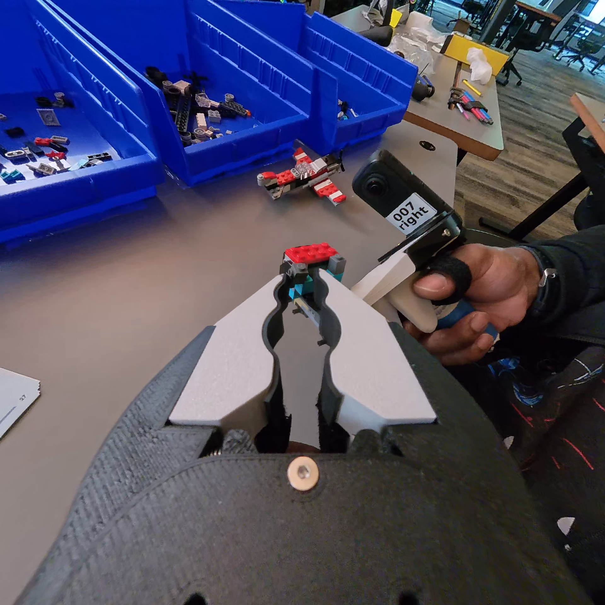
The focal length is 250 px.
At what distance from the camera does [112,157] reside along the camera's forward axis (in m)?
0.311

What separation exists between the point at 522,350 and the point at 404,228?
22.8 cm

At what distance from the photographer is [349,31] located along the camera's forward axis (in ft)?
1.500

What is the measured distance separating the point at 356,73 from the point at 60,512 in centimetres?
69.6

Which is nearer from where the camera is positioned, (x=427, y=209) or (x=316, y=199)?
(x=427, y=209)

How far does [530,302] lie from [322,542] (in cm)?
27.7

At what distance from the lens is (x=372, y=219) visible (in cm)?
35.5

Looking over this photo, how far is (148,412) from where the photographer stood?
2.59 inches

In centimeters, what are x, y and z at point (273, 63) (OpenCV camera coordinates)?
(-4.1, -33.5, 35.7)

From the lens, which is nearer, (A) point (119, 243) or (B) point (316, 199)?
(A) point (119, 243)

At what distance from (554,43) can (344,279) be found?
8129 mm

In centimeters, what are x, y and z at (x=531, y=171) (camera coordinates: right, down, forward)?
(233.6, -133.9, 259.0)

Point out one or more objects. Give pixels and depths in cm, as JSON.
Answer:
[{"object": "grey table", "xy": [131, 311], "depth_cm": 22.2}, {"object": "instruction booklet", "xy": [13, 399], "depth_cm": 17.3}, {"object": "small lego assembly", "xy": [311, 258], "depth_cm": 15.4}]

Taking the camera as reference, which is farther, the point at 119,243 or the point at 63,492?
the point at 119,243

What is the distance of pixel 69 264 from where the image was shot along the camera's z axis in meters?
0.232

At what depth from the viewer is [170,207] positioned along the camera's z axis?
0.962ft

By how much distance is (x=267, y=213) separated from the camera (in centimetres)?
32.0

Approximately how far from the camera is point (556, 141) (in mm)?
3218
